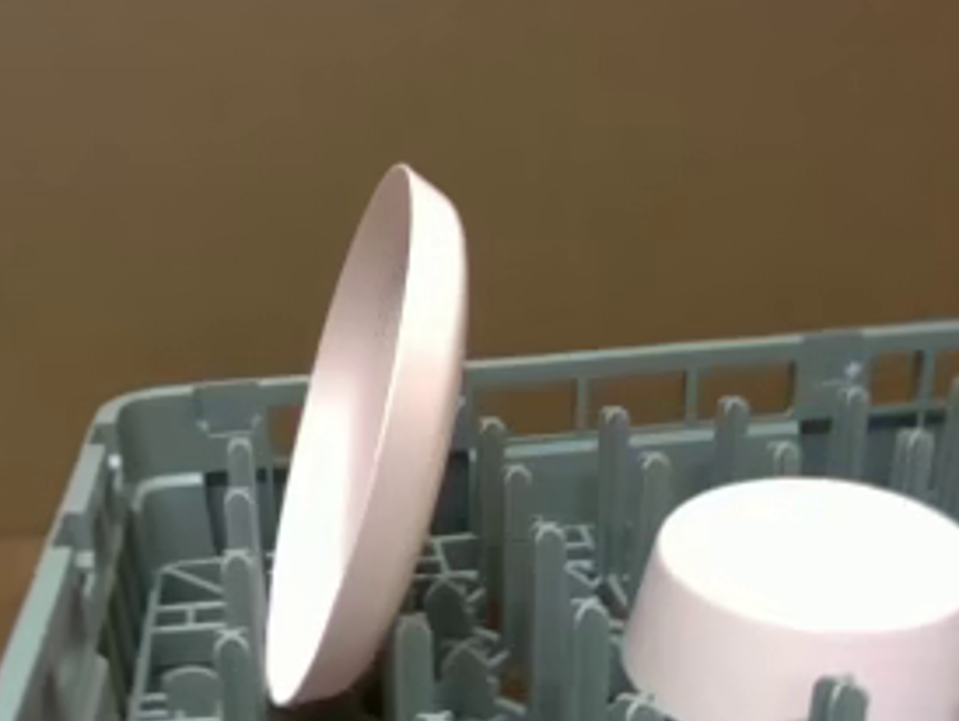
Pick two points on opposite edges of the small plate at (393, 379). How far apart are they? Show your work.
True size ≈ 15.4 cm
Edge pixels: (309, 696), (435, 190)
Size in the image = √((435 − 309)² + (696 − 190)²) = 521 px
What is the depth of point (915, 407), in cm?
53.6
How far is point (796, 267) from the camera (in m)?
0.610
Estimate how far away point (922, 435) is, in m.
0.434
